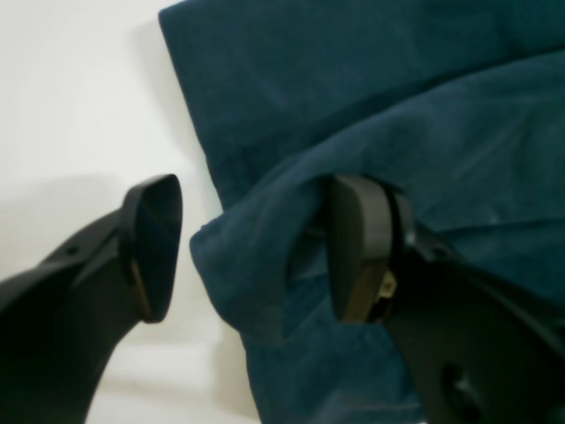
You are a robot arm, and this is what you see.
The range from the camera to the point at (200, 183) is 0.150 m.
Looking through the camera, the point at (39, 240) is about 0.179 m away.
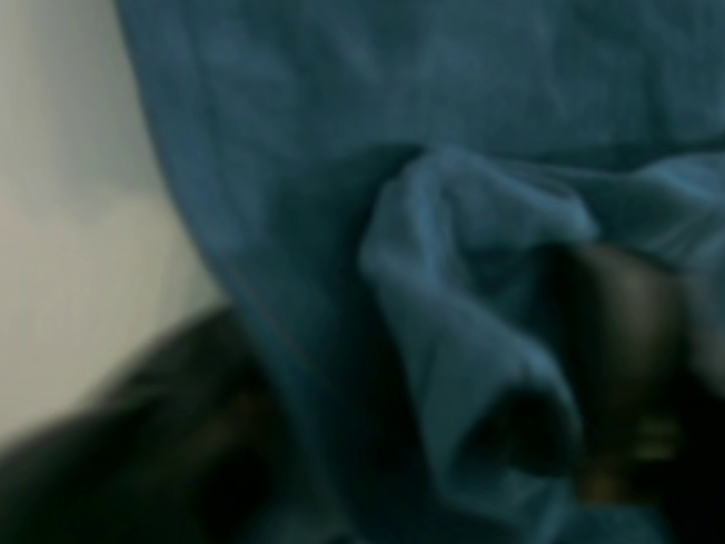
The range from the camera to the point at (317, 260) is 0.103 m.
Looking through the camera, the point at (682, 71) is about 0.117 m away.
